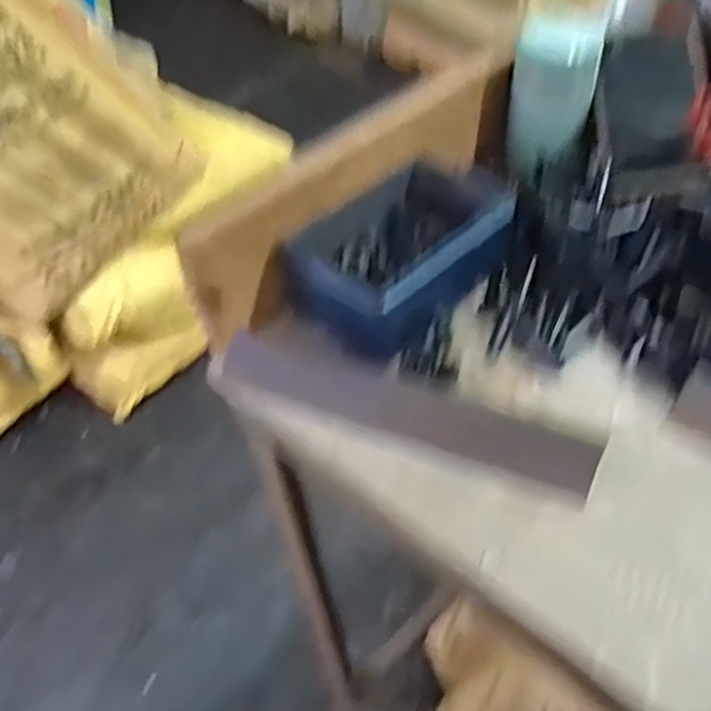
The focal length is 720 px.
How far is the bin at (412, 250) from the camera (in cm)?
51.3
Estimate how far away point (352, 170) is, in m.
0.522
